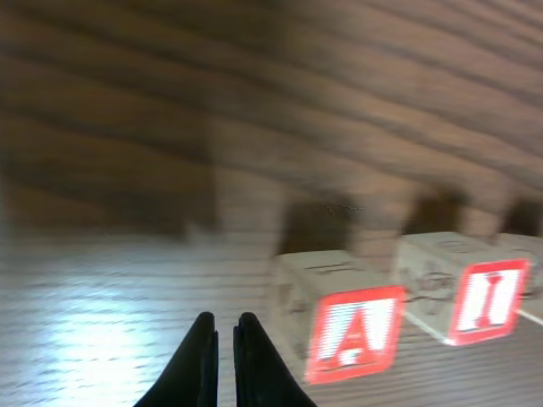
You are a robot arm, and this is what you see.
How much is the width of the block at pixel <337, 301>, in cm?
4.2
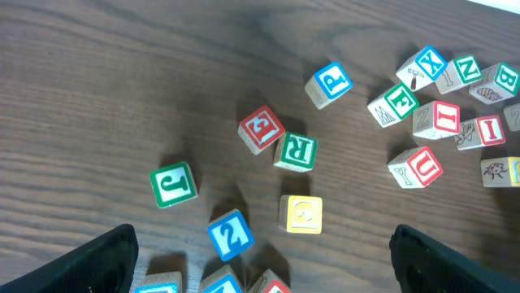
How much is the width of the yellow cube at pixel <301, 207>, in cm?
3.7
